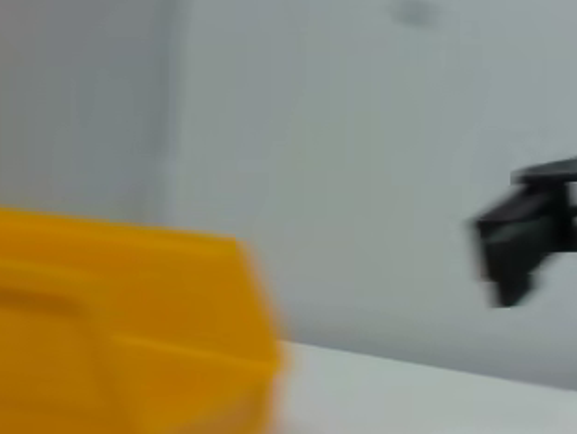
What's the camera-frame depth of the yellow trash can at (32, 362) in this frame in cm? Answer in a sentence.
Its depth is about 47.2cm.
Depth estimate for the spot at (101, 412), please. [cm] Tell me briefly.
Looks like 46.1cm.
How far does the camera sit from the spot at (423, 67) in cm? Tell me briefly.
Roughly 84.9cm from the viewpoint.
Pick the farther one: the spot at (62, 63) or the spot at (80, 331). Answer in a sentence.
That would be the spot at (62, 63).
